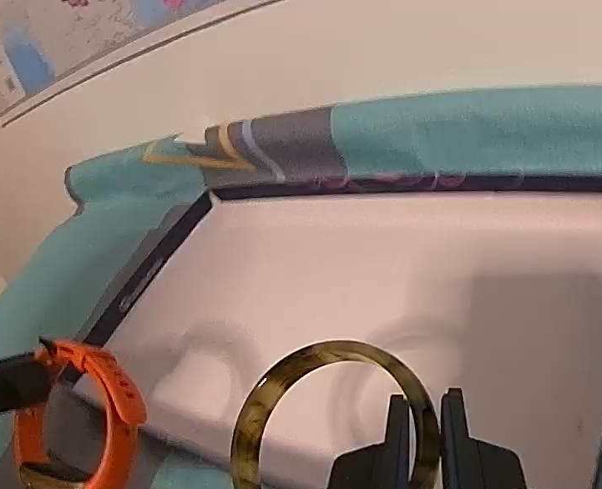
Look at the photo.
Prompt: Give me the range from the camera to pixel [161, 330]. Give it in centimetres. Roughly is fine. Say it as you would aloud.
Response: thirty-three centimetres

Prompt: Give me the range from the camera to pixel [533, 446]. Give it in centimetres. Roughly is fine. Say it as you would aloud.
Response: seventeen centimetres

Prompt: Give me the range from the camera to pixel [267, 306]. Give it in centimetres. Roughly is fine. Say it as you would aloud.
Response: thirty centimetres

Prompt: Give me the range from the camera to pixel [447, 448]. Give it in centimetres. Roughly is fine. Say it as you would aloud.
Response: nine centimetres

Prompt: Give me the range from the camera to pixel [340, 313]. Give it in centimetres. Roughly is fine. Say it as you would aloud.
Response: twenty-seven centimetres

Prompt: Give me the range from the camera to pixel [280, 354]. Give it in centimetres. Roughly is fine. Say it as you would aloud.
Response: twenty-seven centimetres

